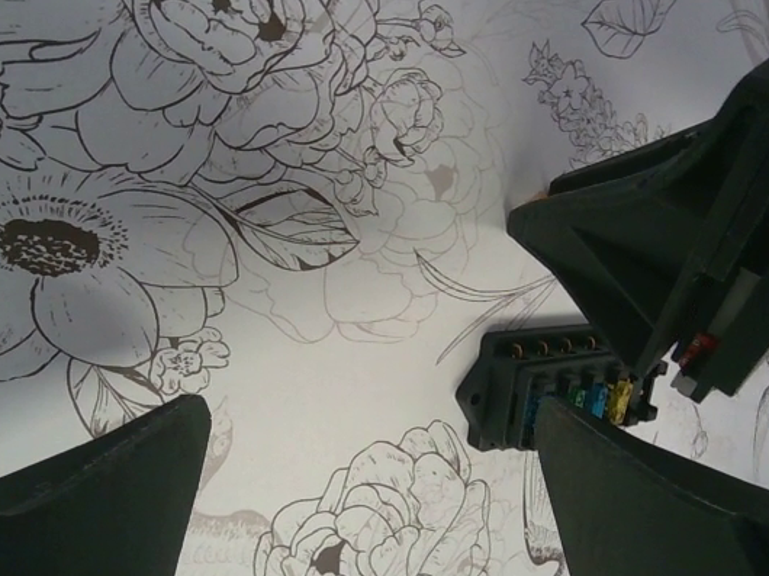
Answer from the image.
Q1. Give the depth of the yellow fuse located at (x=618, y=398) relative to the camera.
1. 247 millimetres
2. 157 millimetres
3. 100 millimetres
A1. 1.

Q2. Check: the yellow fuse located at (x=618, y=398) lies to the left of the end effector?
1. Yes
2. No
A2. 2.

